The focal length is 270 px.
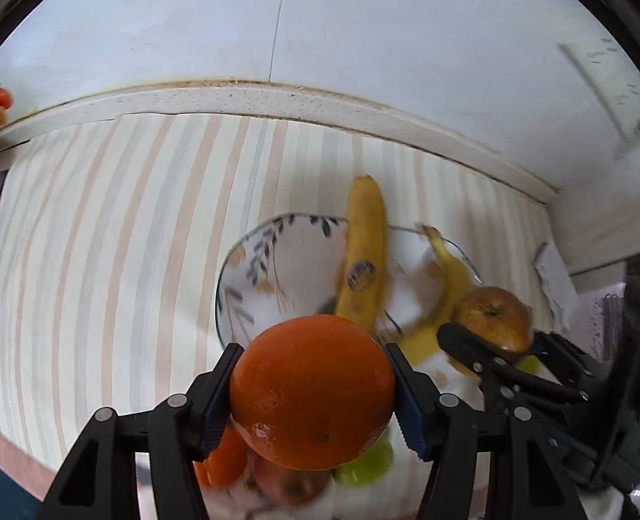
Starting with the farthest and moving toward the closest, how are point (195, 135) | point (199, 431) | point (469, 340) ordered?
point (195, 135) > point (469, 340) > point (199, 431)

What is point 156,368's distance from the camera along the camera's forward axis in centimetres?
19.8

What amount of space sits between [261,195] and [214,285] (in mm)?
102

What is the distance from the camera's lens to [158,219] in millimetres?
235

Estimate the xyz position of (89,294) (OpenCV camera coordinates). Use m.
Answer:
(-0.234, 0.031, 0.197)

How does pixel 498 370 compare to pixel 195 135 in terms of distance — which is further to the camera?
pixel 195 135

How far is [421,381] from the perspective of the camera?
84 millimetres

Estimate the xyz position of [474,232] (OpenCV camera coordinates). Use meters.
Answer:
(0.210, -0.041, 0.322)

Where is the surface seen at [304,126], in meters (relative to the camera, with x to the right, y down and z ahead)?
(-0.018, -0.164, 0.301)

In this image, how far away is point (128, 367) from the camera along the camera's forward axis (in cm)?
19.1

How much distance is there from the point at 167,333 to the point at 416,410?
0.723 ft

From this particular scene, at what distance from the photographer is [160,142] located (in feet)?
0.840

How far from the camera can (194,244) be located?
237mm

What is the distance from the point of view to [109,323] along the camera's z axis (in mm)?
196

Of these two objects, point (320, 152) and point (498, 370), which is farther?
point (320, 152)

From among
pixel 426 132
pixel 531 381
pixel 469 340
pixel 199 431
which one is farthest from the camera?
pixel 426 132

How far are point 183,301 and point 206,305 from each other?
0.90 inches

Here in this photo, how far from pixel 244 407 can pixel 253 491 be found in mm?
206

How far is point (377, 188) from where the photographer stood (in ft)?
0.745

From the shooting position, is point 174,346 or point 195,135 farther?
point 195,135

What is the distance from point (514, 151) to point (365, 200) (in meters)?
0.306

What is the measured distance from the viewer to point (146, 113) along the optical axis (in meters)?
0.258

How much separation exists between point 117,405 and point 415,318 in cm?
31.7
